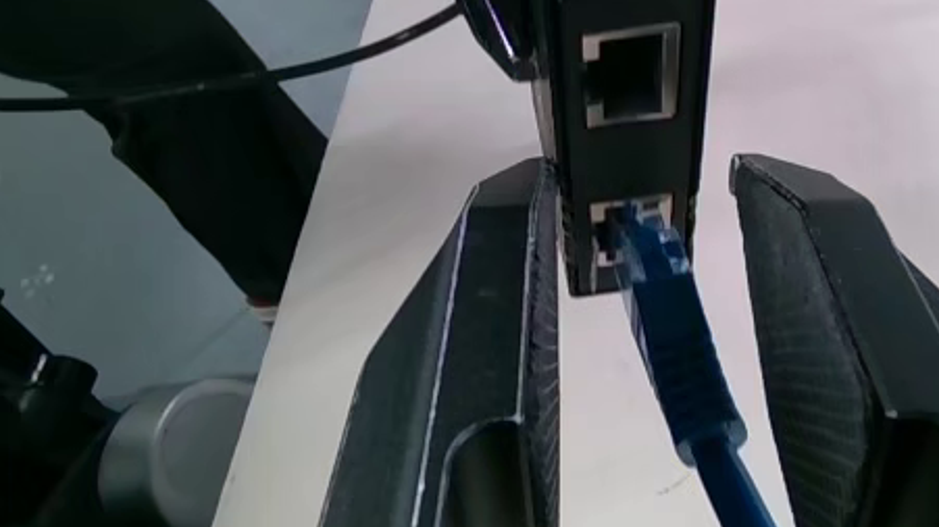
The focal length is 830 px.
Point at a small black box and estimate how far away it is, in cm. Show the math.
Position in the image: (621, 42)
Opposite edges: (537, 51), (711, 34)
Size in pixels = sqrt((711 - 537)^2 + (51 - 34)^2) = 175 px
True size: about 2.0 cm
Distance = focal length * true size / size in pixels = 830 * 2.0 / 175 = 9.5 cm
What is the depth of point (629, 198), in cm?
10.9
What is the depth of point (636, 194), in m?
0.11
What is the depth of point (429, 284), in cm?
7.2
